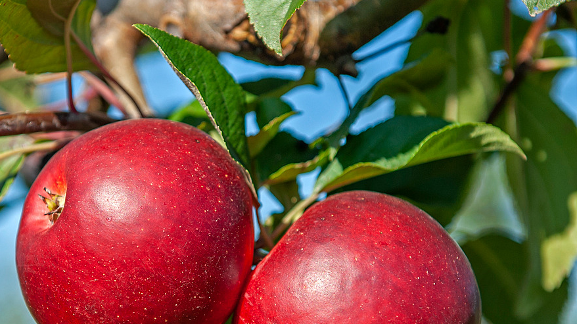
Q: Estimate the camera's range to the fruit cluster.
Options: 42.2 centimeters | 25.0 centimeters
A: 25.0 centimeters
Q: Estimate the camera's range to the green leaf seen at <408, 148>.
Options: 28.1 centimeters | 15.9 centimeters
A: 28.1 centimeters
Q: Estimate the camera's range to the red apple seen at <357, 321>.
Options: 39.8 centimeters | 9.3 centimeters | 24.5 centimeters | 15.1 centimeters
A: 24.5 centimeters
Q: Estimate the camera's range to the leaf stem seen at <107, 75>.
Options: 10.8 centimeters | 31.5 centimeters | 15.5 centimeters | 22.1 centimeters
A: 31.5 centimeters
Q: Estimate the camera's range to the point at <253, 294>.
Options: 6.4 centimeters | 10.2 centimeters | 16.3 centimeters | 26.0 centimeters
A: 26.0 centimeters
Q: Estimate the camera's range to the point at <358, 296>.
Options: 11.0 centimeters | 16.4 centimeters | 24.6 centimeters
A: 24.6 centimeters
